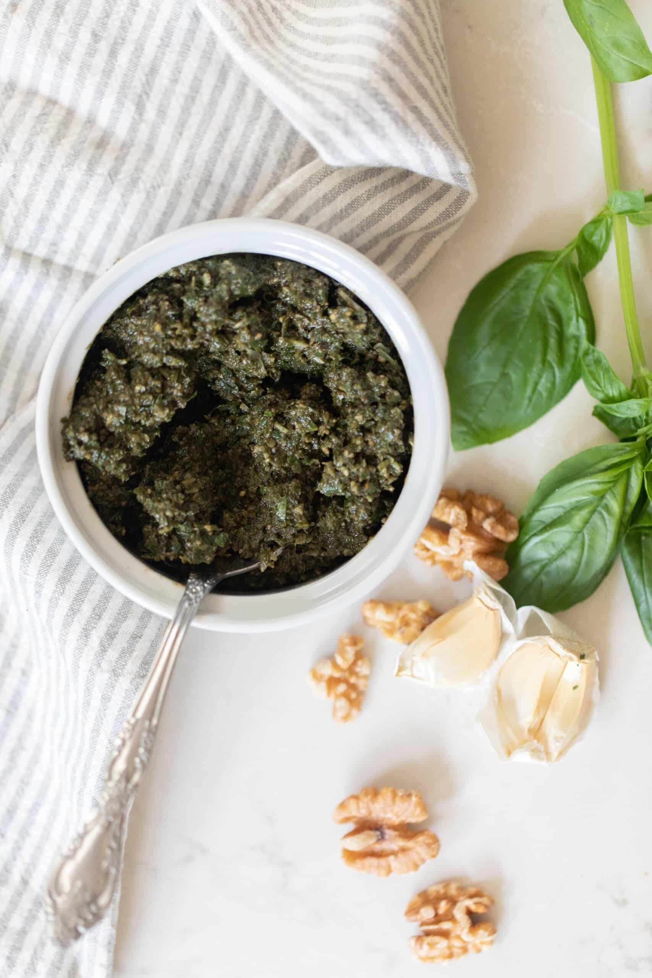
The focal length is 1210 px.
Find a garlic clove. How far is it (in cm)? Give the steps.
Pixel: (544, 697)
Endpoints: (510, 756), (572, 640)
Apparent size = sqrt((572 - 510)^2 + (756 - 640)^2) = 132 px
True size: about 3.2 cm
Depth = focal length * true size / apparent size = 1210 * 3.2 / 132 = 29.3 cm
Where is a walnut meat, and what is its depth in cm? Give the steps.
Pixel: (385, 831)
Endpoints: (336, 808), (435, 855)
Apparent size = sqrt((435 - 336)^2 + (855 - 808)^2) = 110 px
True size: about 2.7 cm
Depth = focal length * true size / apparent size = 1210 * 2.7 / 110 = 29.7 cm
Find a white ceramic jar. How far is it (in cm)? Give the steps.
Pixel: (423, 423)
Endpoints: (63, 326), (426, 519)
Apparent size = sqrt((426 - 63)^2 + (519 - 326)^2) = 411 px
True size: about 8.6 cm
Depth = focal length * true size / apparent size = 1210 * 8.6 / 411 = 25.3 cm
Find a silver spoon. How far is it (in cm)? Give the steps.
Pixel: (122, 782)
Endpoints: (58, 941), (213, 565)
Apparent size = sqrt((213 - 58)^2 + (941 - 565)^2) = 407 px
True size: about 8.0 cm
Depth = focal length * true size / apparent size = 1210 * 8.0 / 407 = 23.8 cm
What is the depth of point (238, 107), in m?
0.277
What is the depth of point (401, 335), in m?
0.254
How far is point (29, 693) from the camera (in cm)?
30.2
